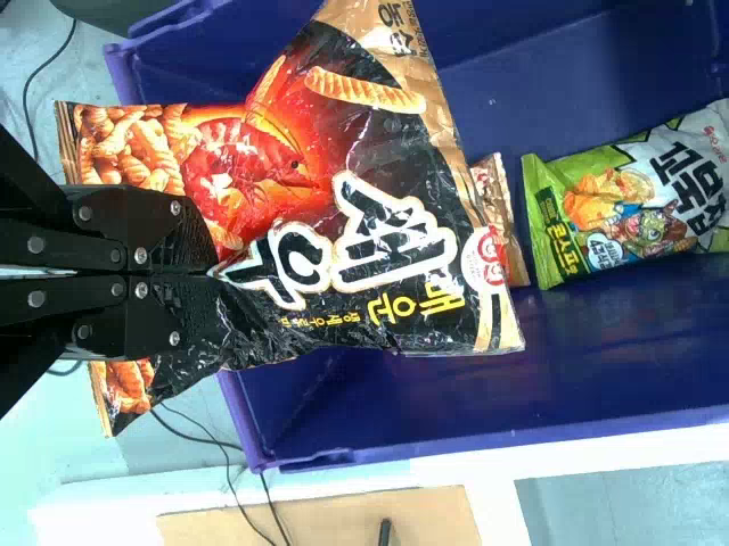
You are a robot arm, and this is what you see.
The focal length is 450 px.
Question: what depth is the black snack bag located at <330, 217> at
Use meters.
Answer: Close to 0.121 meters.

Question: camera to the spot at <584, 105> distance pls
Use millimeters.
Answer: Somewhere near 294 millimeters.

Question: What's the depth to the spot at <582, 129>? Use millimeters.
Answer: It's 296 millimeters away.

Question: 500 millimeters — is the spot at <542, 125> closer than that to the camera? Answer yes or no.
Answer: yes

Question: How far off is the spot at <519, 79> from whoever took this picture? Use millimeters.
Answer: It's about 298 millimeters away.

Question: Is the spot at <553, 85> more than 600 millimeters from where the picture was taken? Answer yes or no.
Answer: no

